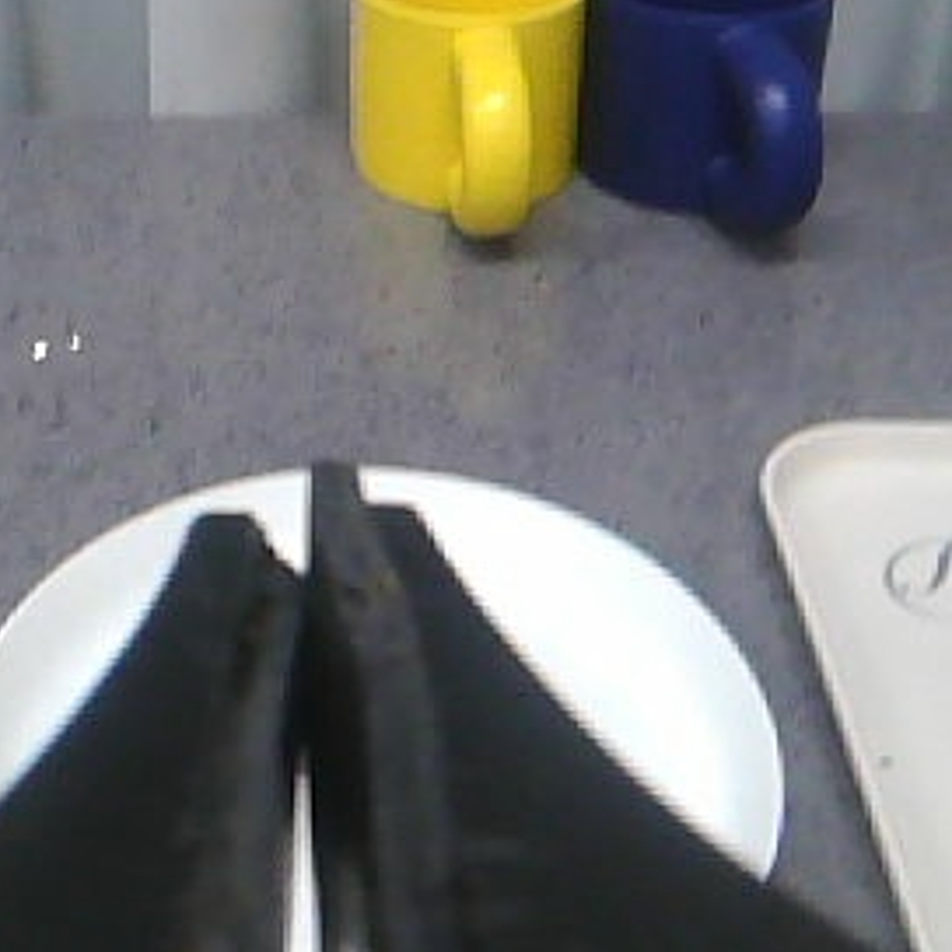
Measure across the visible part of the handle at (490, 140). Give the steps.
Actual size ≈ 7.4 cm
Edge pixels: (490, 26), (490, 236)
Size in pixels = 236 - 26 = 210 px
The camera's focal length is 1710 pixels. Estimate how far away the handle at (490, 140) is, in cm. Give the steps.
Distance = focal length * actual size / size in pixels = 1710 * 7.4 / 210 = 60.3 cm
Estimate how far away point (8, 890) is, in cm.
7.2
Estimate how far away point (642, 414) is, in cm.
52.8
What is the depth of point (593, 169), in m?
0.66
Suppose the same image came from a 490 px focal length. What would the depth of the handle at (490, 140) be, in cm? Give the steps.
Distance = focal length * actual size / size in pixels = 490 * 7.4 / 210 = 17.3 cm
